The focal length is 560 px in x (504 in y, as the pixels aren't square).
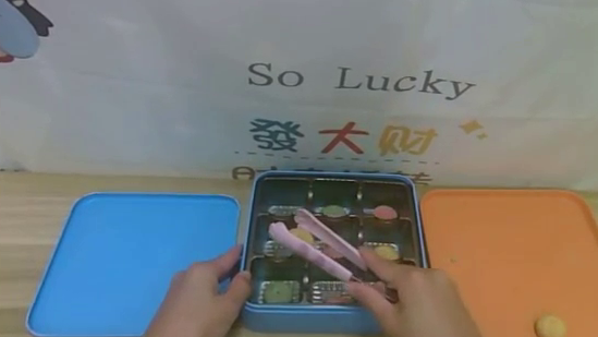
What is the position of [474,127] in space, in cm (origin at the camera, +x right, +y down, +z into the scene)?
(18.8, -4.9, 58.3)

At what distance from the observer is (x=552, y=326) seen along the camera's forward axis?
56.2 centimetres

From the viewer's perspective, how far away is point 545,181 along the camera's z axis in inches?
27.00

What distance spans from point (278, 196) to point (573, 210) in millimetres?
362

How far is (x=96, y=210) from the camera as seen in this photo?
2.159ft

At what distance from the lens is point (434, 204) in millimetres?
692

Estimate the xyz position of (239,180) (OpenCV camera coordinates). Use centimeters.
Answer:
(-7.0, 1.6, 69.9)

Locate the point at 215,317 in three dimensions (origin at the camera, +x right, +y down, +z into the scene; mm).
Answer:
(-68, 137, 492)

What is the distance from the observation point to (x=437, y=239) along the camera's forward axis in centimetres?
65.9

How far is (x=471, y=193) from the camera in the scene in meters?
0.698

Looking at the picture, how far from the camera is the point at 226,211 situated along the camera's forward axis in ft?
2.195

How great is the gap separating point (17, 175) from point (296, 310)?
0.407m

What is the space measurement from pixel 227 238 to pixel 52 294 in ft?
0.574

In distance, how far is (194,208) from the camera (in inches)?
26.09

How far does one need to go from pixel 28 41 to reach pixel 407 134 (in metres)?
0.377

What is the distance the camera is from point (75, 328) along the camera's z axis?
566 mm
